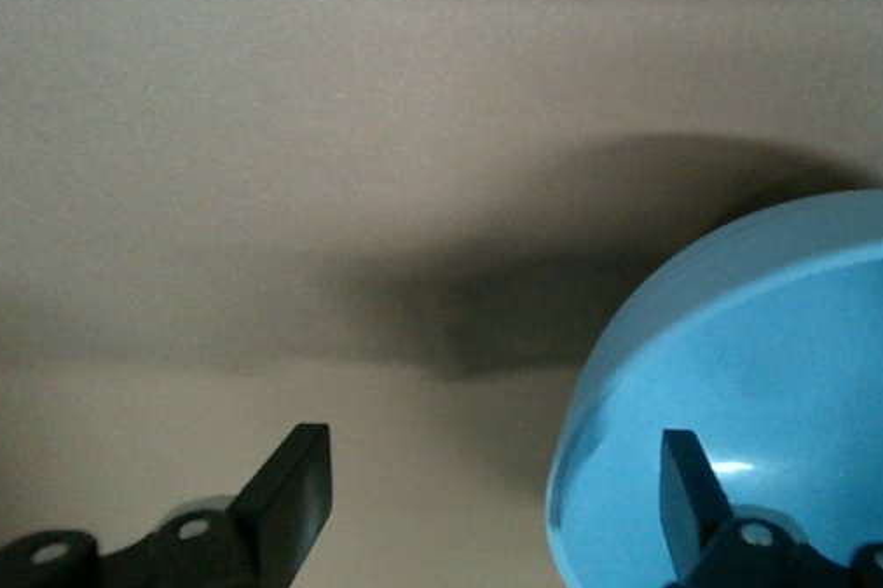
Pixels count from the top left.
The lateral and vertical move bringing the gripper in line with the blue bowl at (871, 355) is 9.9cm right and 2.5cm up.
Moving straight along its axis, the tool tip reaches the level of the blue bowl after 1.7cm.
